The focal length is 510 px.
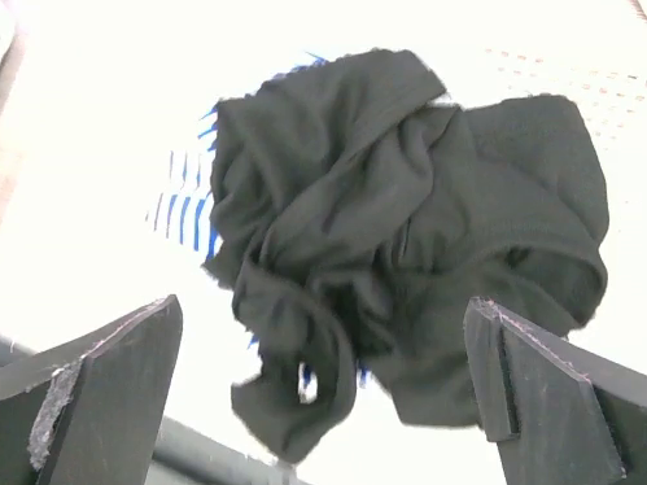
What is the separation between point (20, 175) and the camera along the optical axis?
0.482 metres

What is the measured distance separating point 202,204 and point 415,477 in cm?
25.1

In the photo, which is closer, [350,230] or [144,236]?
[350,230]

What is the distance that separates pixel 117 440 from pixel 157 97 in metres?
0.408

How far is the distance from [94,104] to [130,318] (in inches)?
16.27

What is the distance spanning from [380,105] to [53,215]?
0.349m

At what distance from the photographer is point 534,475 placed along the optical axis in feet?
0.335

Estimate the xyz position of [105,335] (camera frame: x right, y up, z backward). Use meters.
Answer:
(-0.049, -0.021, -0.113)

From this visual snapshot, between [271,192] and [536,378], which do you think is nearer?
[536,378]

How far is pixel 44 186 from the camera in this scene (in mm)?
475

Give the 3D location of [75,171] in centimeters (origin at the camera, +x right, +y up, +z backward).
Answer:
(-22.7, 6.5, -46.9)

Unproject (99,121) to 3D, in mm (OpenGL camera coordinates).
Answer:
(-207, 112, -472)

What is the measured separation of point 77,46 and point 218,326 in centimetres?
30.5

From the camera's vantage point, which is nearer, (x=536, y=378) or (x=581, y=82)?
(x=536, y=378)

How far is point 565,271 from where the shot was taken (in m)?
0.258

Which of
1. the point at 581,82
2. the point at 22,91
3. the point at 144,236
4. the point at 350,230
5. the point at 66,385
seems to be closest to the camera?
the point at 66,385

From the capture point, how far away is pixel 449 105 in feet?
0.895

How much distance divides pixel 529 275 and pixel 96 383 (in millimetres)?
222

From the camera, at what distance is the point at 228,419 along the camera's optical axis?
0.407 m

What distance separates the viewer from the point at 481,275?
26.5 cm

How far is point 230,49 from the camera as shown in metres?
0.454

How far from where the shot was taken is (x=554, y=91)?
0.315 metres

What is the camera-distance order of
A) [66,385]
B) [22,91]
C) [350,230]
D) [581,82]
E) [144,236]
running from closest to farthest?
[66,385], [350,230], [581,82], [144,236], [22,91]
